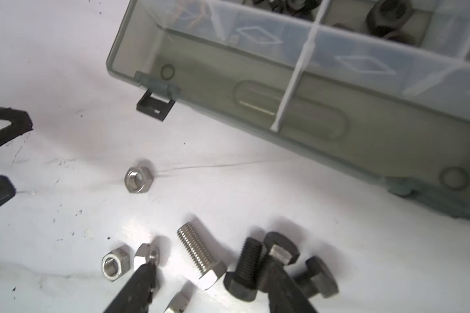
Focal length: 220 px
| measured fingertip distance to the small silver hex nuts (cm) | 15 |
| the silver hex-head screw forward distance from tips along the gripper's pointing direction (cm) | 6 |
